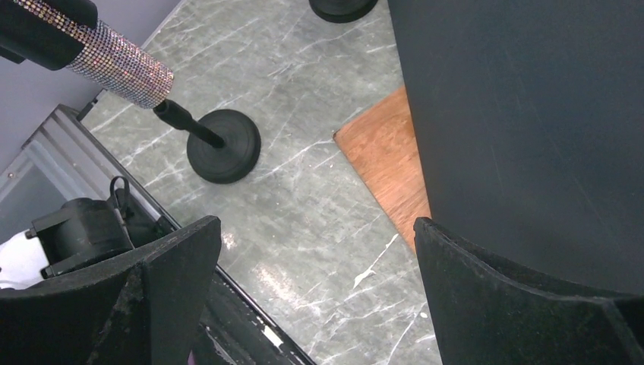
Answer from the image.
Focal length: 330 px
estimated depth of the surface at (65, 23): 19.0 cm
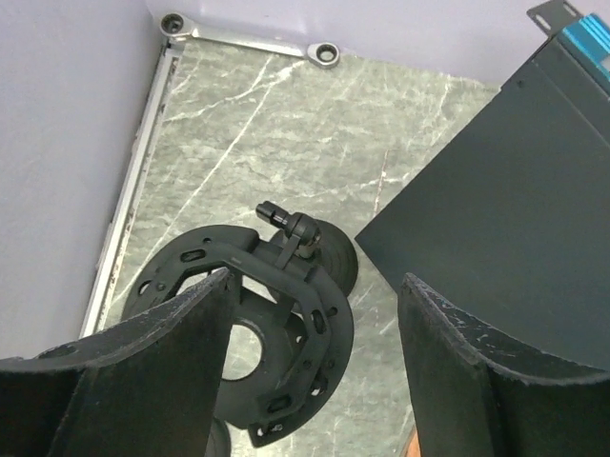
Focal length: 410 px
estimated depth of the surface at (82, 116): 44.8 cm
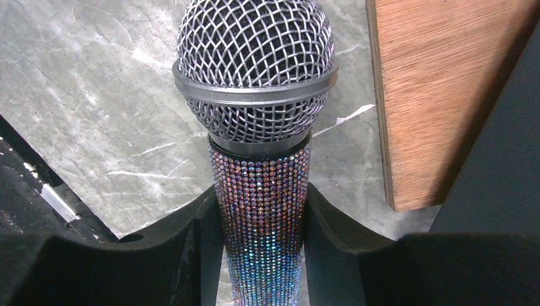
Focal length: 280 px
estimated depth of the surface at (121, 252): 4.4 cm
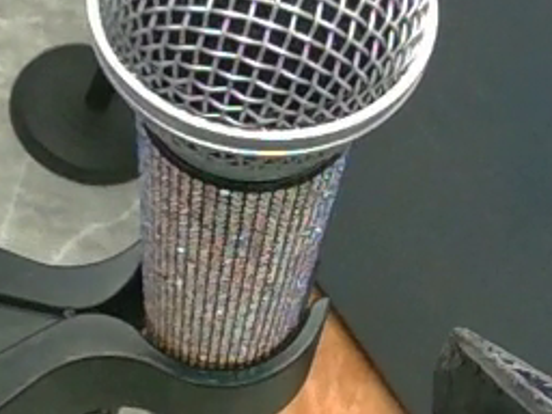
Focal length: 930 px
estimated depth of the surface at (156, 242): 18.8 cm
